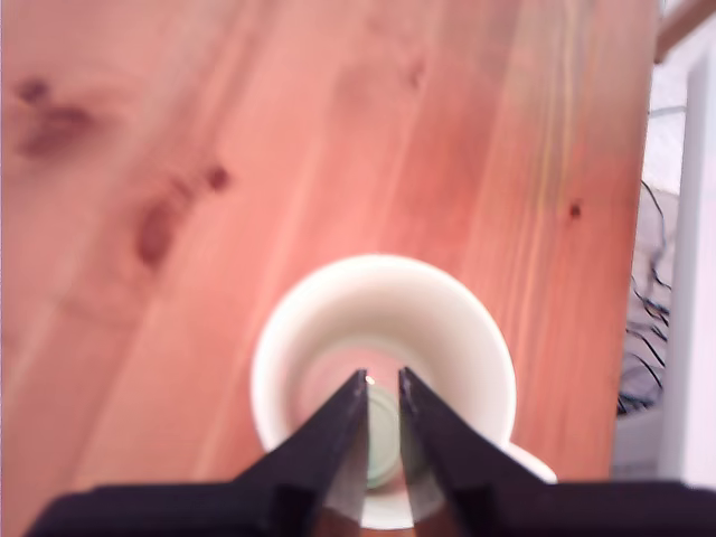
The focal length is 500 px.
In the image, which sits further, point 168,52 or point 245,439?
point 168,52

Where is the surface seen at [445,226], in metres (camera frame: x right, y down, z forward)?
(0.044, -0.024, 0.263)

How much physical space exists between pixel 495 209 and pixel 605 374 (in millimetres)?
98

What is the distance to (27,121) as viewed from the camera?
0.859 feet

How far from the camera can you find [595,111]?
29.3 centimetres

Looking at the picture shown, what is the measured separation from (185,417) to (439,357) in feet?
0.384

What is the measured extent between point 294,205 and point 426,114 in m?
0.092

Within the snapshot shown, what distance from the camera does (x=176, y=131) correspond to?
10.53 inches

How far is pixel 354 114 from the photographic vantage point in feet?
0.917

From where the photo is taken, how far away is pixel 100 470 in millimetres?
215

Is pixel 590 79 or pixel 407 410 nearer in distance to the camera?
pixel 407 410

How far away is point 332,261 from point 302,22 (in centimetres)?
14.8

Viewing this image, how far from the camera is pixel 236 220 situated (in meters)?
0.255

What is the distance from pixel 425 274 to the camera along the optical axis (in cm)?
16.9

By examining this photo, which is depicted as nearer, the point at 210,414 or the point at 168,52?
the point at 210,414

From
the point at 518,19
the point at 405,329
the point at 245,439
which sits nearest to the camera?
the point at 405,329

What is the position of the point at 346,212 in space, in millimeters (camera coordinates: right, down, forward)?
(-8, -32, 261)

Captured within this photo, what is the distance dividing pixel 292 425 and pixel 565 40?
27.7 centimetres

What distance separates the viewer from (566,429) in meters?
0.235

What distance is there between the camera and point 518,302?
253 mm

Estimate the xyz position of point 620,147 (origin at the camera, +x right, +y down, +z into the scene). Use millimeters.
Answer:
(146, -71, 287)

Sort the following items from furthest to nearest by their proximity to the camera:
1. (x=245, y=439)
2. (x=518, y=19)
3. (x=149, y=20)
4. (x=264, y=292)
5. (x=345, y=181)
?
(x=518, y=19), (x=149, y=20), (x=345, y=181), (x=264, y=292), (x=245, y=439)

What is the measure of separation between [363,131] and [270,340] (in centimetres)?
15.7
